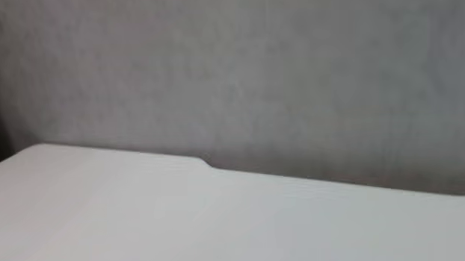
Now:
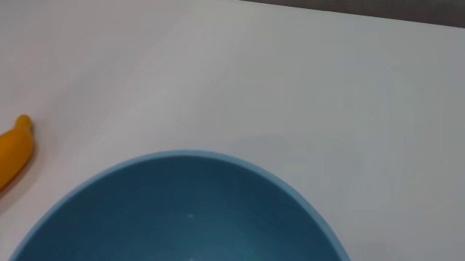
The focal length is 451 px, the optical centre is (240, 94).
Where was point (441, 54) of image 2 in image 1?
[421, 220]
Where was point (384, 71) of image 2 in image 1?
[370, 236]
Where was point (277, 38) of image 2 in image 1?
[270, 205]
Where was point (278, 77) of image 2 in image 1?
[272, 243]
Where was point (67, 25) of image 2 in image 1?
[74, 197]
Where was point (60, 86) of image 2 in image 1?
[62, 255]
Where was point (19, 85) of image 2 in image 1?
[23, 255]
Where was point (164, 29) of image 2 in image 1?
[165, 198]
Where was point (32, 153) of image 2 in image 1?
out of view
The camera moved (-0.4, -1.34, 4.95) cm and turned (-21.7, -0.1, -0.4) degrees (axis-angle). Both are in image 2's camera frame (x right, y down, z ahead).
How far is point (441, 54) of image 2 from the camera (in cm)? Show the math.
In image 1: (421, 220)
Lens distortion: small
With the camera's turn undone = (421, 220) rotated by (21.7, 0.1, 0.4) degrees = (416, 47)
Disparity in x = 416 - 441 = -25 px
Pixels from centre = 416 - 240 = 176 px
Depth = (focal length * move right - pixels from centre * move ahead) / disparity = (451 * (-0.4) - 176 * 4.95) / (-25) = (-180.4 - 871.2) / (-25) = -1051.6 / (-25) = 42.1 cm
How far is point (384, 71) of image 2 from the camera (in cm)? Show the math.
In image 1: (370, 236)
Lens distortion: small
With the camera's turn undone = (370, 236) rotated by (21.7, 0.1, 0.4) degrees = (365, 62)
Disparity in x = 365 - 384 = -19 px
Pixels from centre = 365 - 240 = 125 px
Depth = (focal length * move right - pixels from centre * move ahead) / disparity = (451 * (-0.4) - 125 * 4.95) / (-19) = (-180.4 - 618.75) / (-19) = -799.15 / (-19) = 42.1 cm
